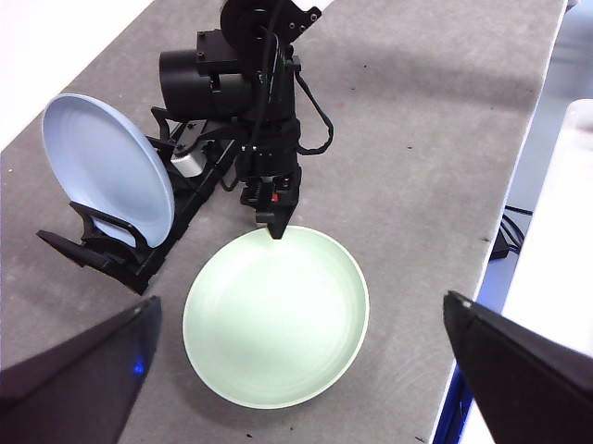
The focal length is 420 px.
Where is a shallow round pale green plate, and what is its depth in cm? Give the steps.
Position in the image: (276, 314)
Endpoints: (183, 317), (367, 317)
Size in pixels = 367 - 183 = 184 px
Physical size ≈ 20.0 cm
Depth = focal length × physical size / size in pixels = 420 × 20.0 / 184 = 45.7 cm
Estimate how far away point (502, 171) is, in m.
0.508
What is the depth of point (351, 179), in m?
0.544
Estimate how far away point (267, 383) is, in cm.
41.5
